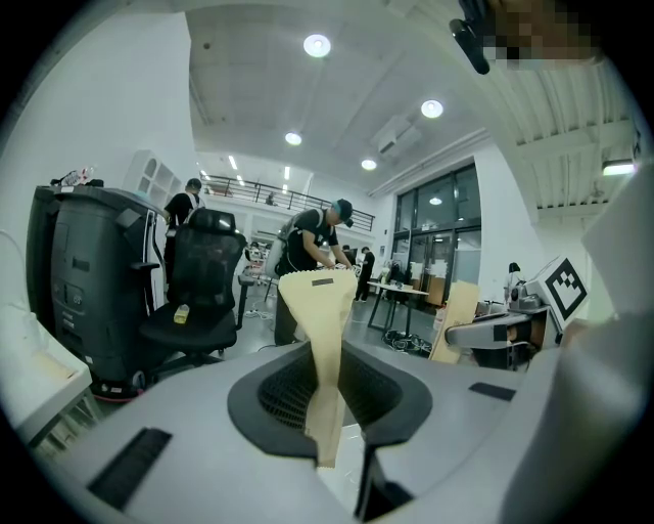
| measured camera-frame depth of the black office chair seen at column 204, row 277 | 0.9 m |
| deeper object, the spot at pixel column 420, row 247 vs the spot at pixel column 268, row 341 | the spot at pixel column 420, row 247 |
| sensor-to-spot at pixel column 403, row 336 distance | 2.0 m |
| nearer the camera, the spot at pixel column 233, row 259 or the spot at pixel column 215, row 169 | the spot at pixel column 233, row 259 |
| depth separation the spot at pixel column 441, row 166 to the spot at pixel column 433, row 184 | 0.7 m |
